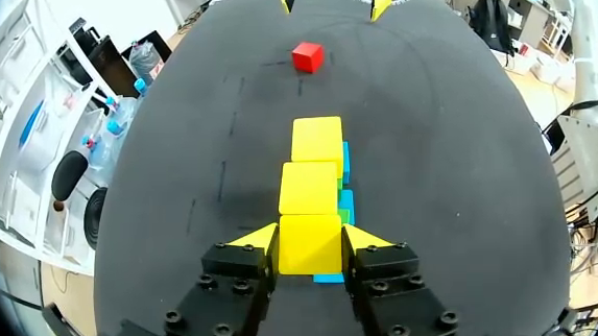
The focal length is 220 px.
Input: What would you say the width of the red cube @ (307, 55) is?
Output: 0.042 meters
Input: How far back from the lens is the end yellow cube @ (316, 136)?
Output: 0.132 meters
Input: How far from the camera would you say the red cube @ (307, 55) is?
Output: 0.271 meters
